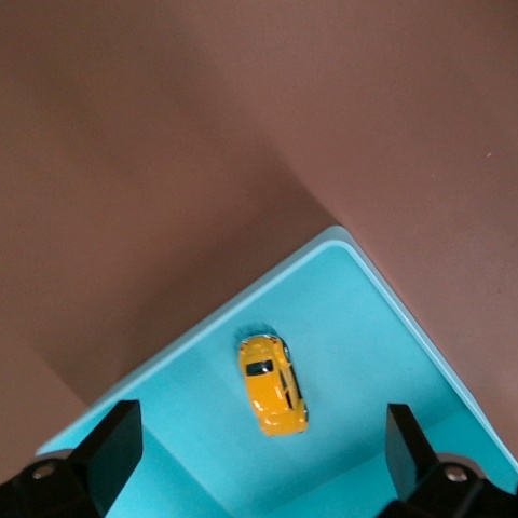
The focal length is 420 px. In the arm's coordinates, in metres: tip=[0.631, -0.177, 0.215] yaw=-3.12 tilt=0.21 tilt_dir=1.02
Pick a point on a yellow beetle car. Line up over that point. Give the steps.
Yellow beetle car: at (278, 407)
Where the gripper would land: (308, 257)
Error right in the picture ≈ -0.025 m
Error up in the picture ≈ -0.133 m
Picture right, in the arm's axes = (cos(yaw), sin(yaw)) = (cos(-3.12), sin(-3.12)) = (-1.000, -0.022)
Picture up, in the arm's axes = (-sin(yaw), cos(yaw)) = (0.022, -1.000)
Move = error right × picture right + error up × picture up = -0.025 × (-1.000, -0.022) + (-0.133) × (0.022, -1.000) = (0.022, 0.134) m
Goal = tip + move = (0.631, -0.177) + (0.022, 0.134) = (0.653, -0.043) m
Length of the move = √(0.022² + 0.134²) = 0.136 m
Lined up already (within 0.02 m)? 0.136 ≥ 0.02, so no
